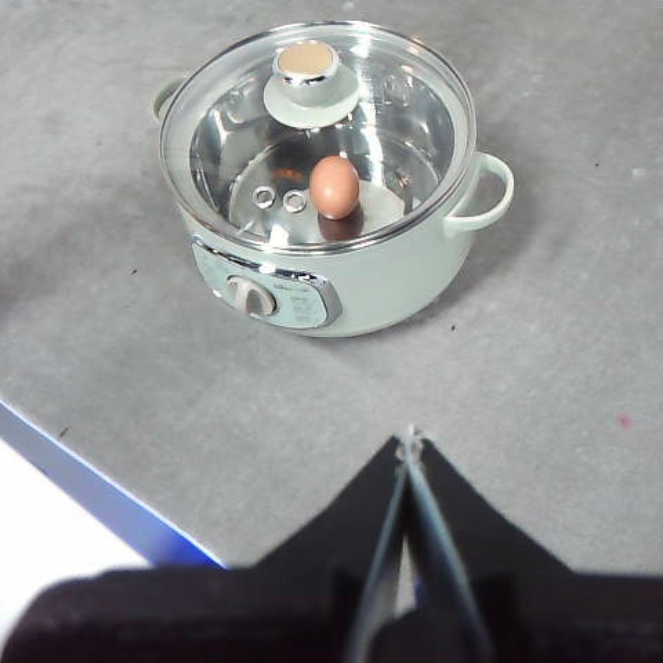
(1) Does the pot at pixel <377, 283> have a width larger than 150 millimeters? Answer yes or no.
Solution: yes
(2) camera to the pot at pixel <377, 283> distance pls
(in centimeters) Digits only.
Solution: 45.7
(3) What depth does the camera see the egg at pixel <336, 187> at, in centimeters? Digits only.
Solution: 49.9
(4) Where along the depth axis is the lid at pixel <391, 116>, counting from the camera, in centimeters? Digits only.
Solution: 52.9
